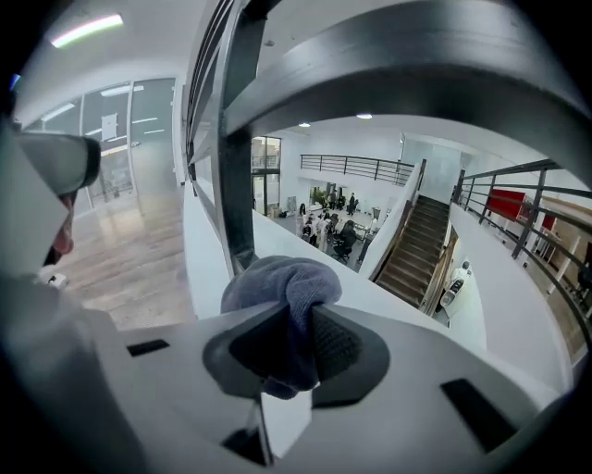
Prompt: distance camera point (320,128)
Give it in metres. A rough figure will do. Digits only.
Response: 6.38

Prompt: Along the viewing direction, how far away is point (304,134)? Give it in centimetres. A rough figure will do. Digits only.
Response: 705

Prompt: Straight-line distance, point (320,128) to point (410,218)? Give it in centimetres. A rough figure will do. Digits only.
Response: 620

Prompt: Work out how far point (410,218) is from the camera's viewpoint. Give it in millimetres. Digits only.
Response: 3815

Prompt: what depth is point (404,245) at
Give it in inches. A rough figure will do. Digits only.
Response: 136

